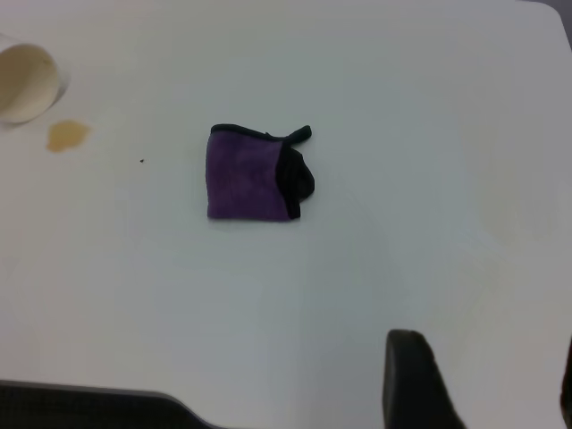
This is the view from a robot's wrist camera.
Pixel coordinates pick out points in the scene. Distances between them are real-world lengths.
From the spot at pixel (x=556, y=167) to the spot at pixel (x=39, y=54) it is five hundred eighty-six millimetres.
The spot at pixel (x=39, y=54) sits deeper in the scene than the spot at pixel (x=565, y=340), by one hundred nine millimetres.
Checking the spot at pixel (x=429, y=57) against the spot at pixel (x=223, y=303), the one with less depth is the spot at pixel (x=223, y=303).
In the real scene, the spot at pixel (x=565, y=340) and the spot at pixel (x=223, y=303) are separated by three hundred fourteen millimetres, point to point.
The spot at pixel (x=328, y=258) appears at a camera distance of five hundred thirty-seven millimetres.
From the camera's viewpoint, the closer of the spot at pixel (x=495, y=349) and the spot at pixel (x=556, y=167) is the spot at pixel (x=495, y=349).
